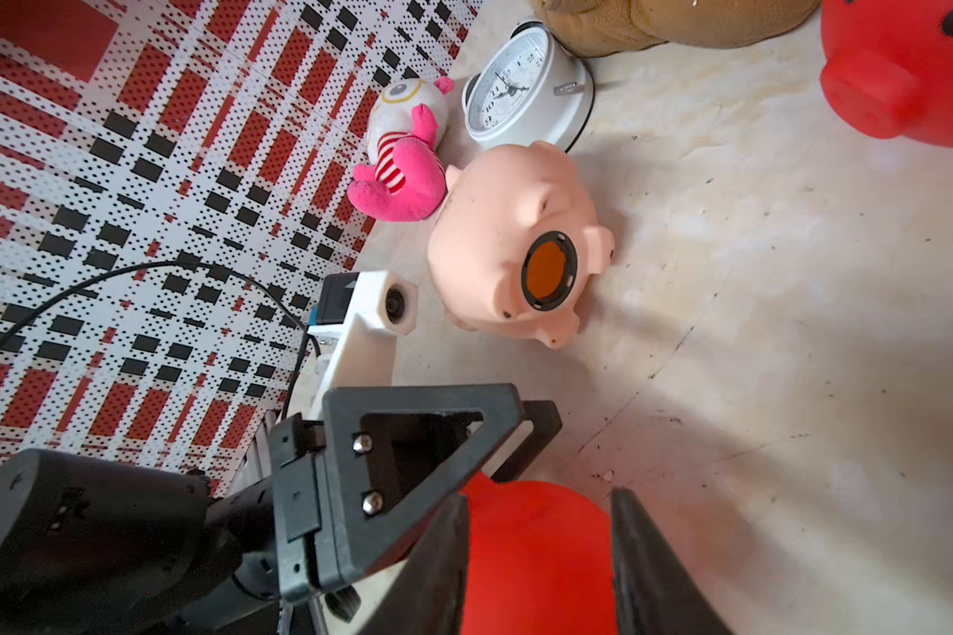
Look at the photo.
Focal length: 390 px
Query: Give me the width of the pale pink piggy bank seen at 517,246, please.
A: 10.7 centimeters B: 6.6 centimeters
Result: A
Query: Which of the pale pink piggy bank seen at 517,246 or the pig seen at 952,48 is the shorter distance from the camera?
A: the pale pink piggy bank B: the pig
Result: B
